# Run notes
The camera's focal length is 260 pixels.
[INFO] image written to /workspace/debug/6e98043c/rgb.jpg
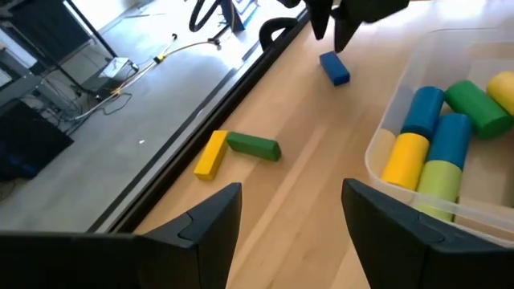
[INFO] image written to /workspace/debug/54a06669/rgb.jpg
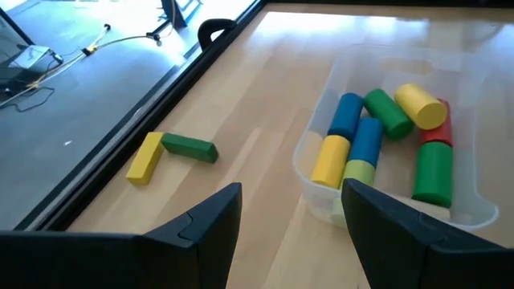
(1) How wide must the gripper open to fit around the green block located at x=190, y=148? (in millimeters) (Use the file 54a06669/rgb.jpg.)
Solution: 26
